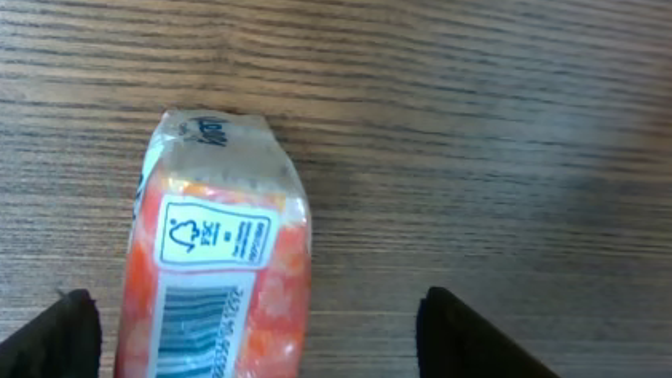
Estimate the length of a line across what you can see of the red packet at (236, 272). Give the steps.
Actual size ≈ 3.3 cm
Edges: (128, 261), (309, 281)
Size in the image = √((309 - 128)² + (281 - 261)²) = 182 px
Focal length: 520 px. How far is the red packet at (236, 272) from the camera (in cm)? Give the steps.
Depth = focal length · actual size / size in the image = 520 · 3.3 / 182 = 9.4 cm
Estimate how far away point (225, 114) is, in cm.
12.8
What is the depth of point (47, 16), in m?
0.117
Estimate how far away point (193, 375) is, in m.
0.092
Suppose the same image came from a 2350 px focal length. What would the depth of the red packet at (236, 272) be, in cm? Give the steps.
Depth = focal length · actual size / size in the image = 2350 · 3.3 / 182 = 42.6 cm
